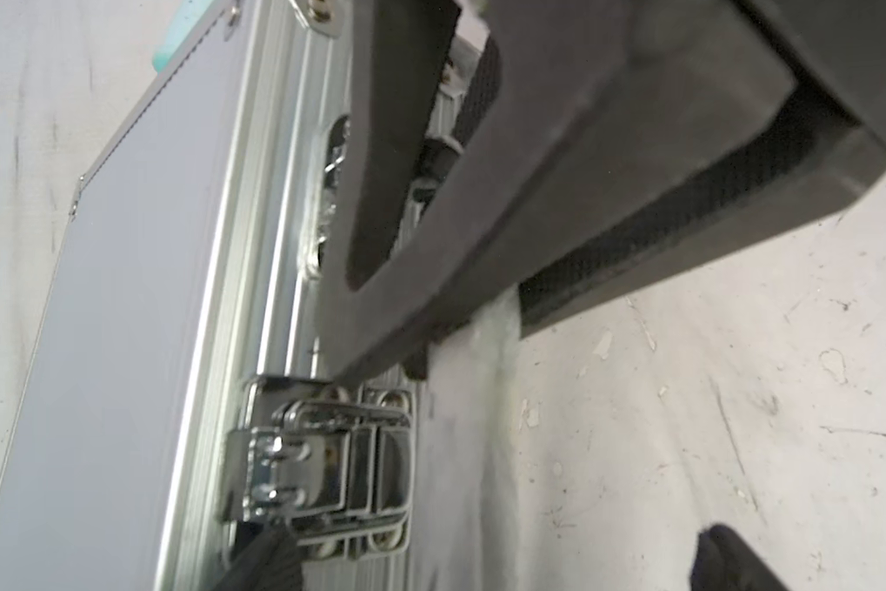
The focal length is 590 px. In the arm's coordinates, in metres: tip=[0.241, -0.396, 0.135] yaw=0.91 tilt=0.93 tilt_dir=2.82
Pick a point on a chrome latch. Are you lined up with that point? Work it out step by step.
Chrome latch: at (317, 466)
Where the gripper would land, going straight down: (508, 557)
Offset right in the picture ≈ -0.033 m
Offset up in the picture ≈ 0.013 m
Picture right, in the arm's axes = (cos(yaw), sin(yaw)) = (cos(0.91), sin(0.91)) = (0.614, 0.790)
Picture up, in the arm's axes = (-sin(yaw), cos(yaw)) = (-0.790, 0.614)
Move = offset right × picture right + offset up × picture up = -0.033 × (0.614, 0.790) + 0.013 × (-0.790, 0.614) = (-0.031, -0.018) m
Goal = tip + move = (0.241, -0.396) + (-0.031, -0.018) = (0.210, -0.414) m
Length of the move = √((-0.031)² + (-0.018)²) = 0.036 m
Lined up (within 0.02 m)? 0.036 ≥ 0.02, so no
